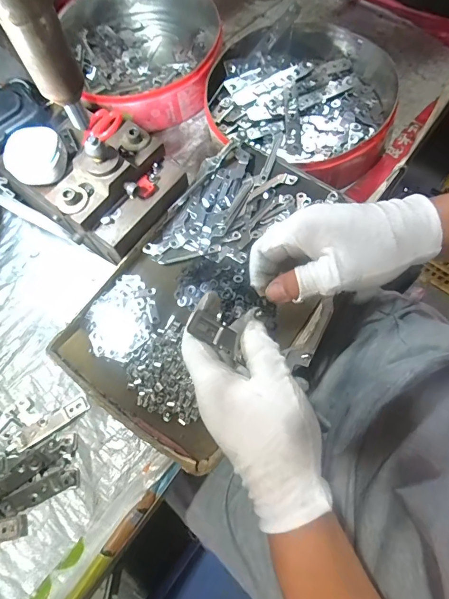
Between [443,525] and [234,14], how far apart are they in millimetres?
732

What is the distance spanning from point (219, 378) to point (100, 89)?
52.3 cm

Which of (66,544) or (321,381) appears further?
(321,381)

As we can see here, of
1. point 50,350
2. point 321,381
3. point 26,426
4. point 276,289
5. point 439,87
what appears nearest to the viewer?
point 276,289

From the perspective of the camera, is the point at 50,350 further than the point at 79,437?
No

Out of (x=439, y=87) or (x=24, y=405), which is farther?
(x=439, y=87)

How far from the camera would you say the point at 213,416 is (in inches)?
9.55

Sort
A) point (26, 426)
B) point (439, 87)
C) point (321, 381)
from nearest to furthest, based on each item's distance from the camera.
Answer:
point (26, 426) → point (321, 381) → point (439, 87)

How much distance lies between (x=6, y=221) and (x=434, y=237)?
1.637ft

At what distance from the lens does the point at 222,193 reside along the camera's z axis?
0.406 metres

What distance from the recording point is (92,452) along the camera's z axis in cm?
39.1

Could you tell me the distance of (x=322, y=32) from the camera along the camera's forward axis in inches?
20.94

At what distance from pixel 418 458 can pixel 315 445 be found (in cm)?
11.2

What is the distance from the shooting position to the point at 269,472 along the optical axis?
22.3 cm

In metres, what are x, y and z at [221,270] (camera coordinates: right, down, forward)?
(-0.003, -0.030, 0.382)

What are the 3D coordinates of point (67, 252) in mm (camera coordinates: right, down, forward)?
(-202, -60, 483)

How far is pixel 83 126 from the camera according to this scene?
1.024 feet

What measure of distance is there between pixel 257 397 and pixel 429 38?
0.641 meters

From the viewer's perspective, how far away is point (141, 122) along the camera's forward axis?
524 mm

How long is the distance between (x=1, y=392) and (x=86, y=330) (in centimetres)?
14.7

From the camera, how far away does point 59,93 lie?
0.891 ft

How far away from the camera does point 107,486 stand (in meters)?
0.379

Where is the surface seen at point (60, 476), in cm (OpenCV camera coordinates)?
(-16.6, 18.0, 38.2)
